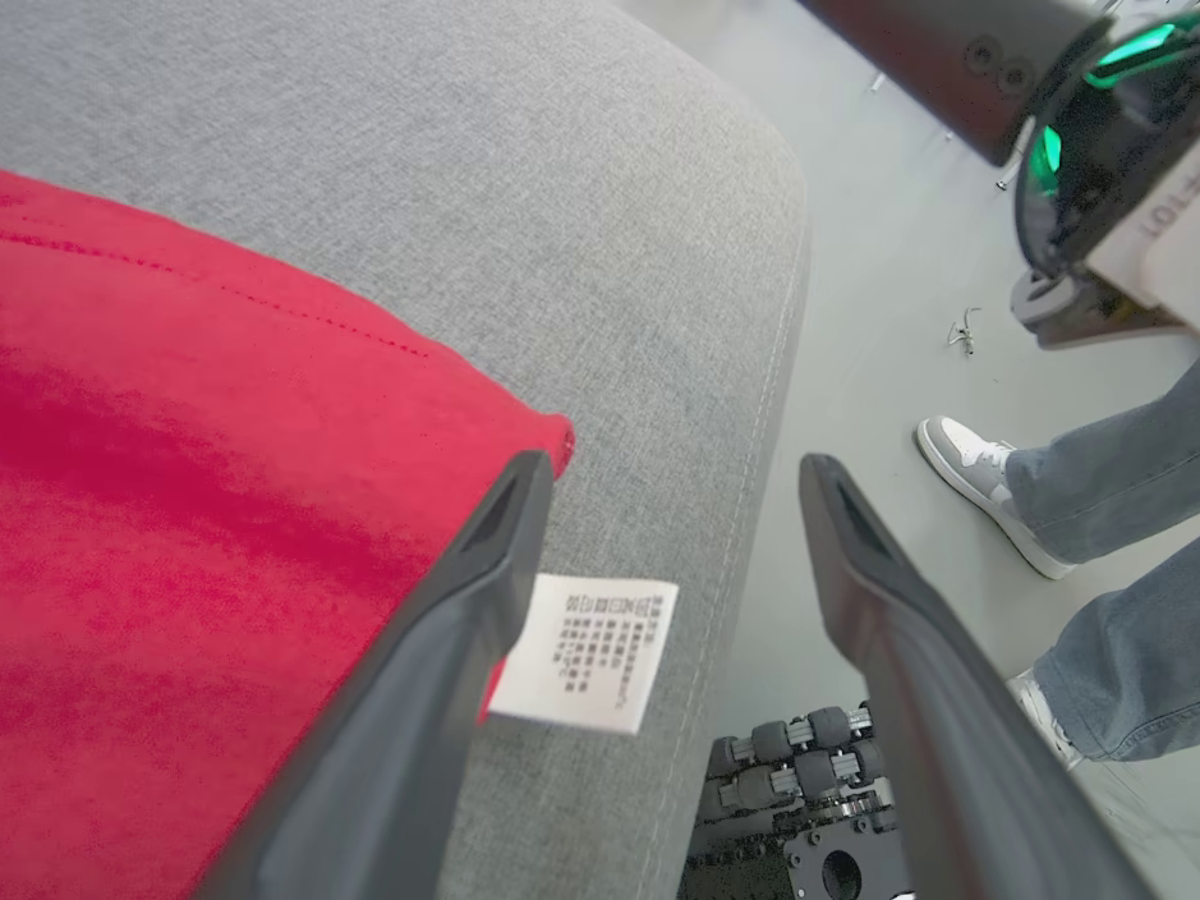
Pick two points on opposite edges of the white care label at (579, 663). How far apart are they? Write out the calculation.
Real size ≈ 2.5 cm
Opposite edges: (564, 723), (602, 579)
Size in the image = √((602 - 564)² + (723 - 579)²) = 149 px
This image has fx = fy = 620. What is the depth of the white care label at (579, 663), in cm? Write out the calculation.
Distance = focal length · real size / size in the image = 620 · 2.5 / 149 = 10.4 cm
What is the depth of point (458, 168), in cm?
20.5
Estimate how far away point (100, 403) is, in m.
0.105
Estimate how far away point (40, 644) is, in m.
0.092
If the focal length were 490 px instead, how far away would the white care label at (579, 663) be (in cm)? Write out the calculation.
Distance = focal length · real size / size in the image = 490 · 2.5 / 149 = 8.2 cm
